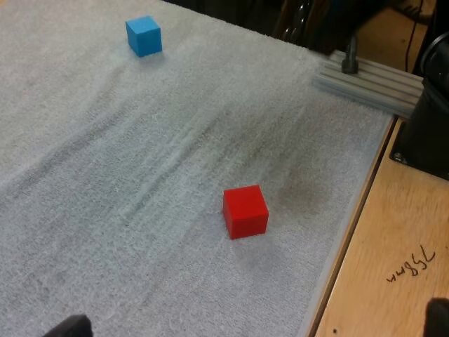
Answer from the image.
Would a student be correct in claiming the camera is closer to the red cube located at (245, 210) than to the blue cube located at (142, 29)? Answer: yes
If arms enter from the left and right edges of the photo and the nearer arm always does the grasp, should the left arm take the blue cube located at (142, 29)? Answer: yes
To widen the gap between the red cube located at (245, 210) and the blue cube located at (142, 29) by moving only the blue cube located at (142, 29), should it be shoved right or left in the image? Answer: left
If a robot cleared objects in order of distance from the camera, farthest first, would the red cube located at (245, 210) be cleared before the blue cube located at (142, 29)? Answer: no
